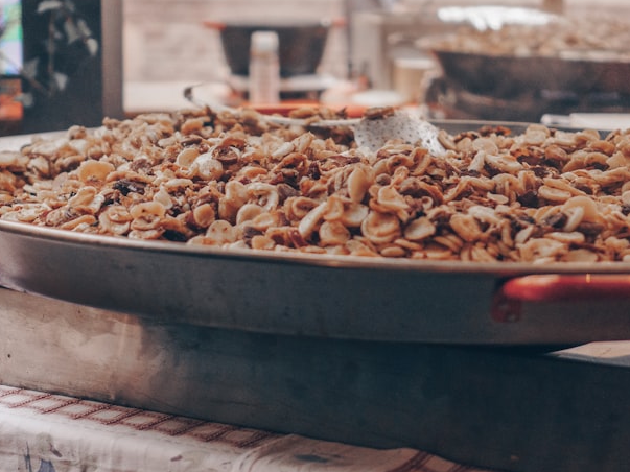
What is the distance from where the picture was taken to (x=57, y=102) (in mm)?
2255

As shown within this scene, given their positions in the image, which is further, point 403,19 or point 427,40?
point 403,19

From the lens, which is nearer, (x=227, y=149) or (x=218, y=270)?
(x=218, y=270)

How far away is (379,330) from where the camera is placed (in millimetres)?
791

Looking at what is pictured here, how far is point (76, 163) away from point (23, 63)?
1.08 m

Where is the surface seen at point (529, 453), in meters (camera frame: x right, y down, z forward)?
(0.18, 0.18, 0.88)

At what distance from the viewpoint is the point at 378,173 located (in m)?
0.96

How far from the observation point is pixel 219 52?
9.18 metres

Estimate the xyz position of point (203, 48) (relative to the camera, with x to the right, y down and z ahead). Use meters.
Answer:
(-1.02, -1.71, 9.34)

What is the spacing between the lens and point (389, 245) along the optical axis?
0.84 meters

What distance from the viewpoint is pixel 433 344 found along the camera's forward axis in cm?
84

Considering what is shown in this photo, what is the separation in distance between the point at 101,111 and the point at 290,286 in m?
1.58

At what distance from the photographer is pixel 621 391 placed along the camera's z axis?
833 mm

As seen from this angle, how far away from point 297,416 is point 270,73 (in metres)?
2.58

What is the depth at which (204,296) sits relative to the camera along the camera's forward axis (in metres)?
0.82

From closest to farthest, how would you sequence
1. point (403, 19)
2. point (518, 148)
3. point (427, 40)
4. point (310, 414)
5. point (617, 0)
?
1. point (310, 414)
2. point (518, 148)
3. point (427, 40)
4. point (403, 19)
5. point (617, 0)

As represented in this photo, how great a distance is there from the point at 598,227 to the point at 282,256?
287mm

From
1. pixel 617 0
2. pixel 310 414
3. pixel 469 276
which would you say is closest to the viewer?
pixel 469 276

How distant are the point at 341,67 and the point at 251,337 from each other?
8490 millimetres

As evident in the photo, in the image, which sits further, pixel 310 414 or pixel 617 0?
pixel 617 0

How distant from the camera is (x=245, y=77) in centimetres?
374

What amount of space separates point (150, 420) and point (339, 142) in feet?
1.72

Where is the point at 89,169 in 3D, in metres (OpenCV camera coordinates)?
(-0.25, -0.07, 1.14)
